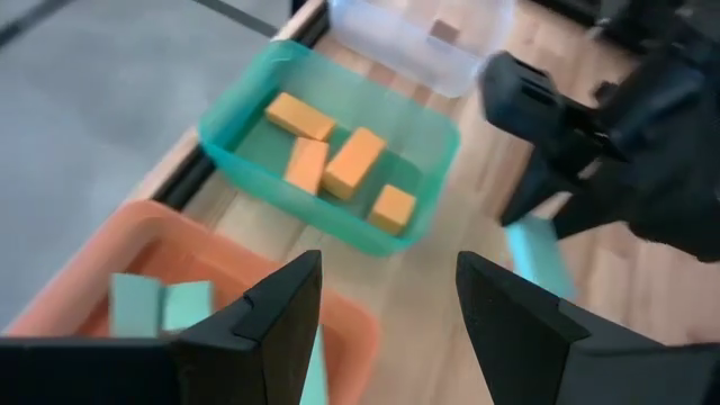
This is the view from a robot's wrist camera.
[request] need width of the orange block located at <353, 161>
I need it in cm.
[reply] 3.2 cm.
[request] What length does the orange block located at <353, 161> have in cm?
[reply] 6.7 cm.
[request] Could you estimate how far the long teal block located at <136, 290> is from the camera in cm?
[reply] 23.6 cm.
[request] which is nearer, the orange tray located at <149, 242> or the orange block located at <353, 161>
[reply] The orange tray.
